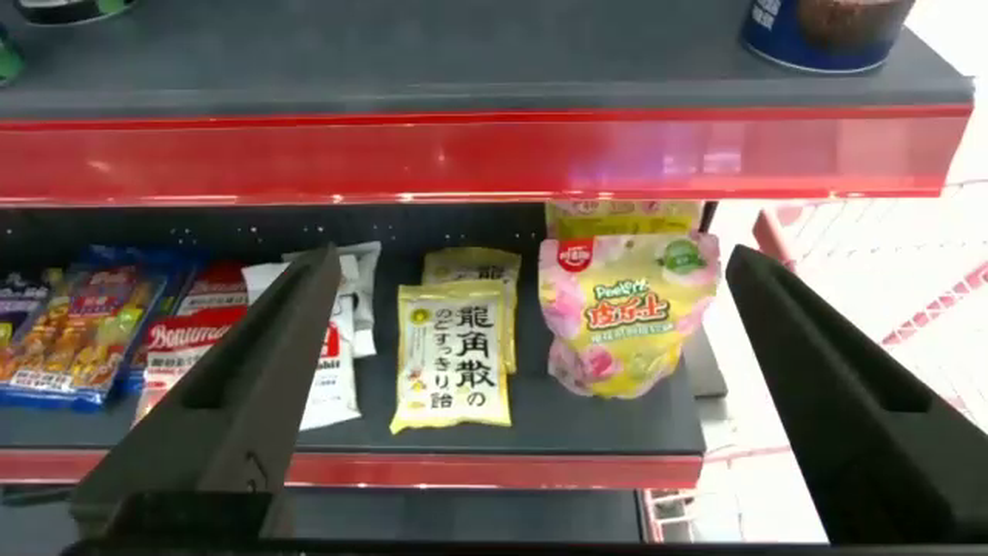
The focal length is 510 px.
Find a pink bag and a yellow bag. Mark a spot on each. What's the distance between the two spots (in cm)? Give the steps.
Pink bag: pixel (627, 309), depth ≈ 48.8 cm
Yellow bag: pixel (450, 355), depth ≈ 58.4 cm
Offset in the image plane ≈ 18.8 cm
Depth offset = 58.4 - 48.8 = 9.6 cm
Distance = √(offset in the image plane² + depth offset²) = √(18.8² + 9.6²) = 21.1 cm
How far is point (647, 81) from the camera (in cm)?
21.5
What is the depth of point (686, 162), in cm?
22.4
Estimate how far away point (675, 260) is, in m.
0.47
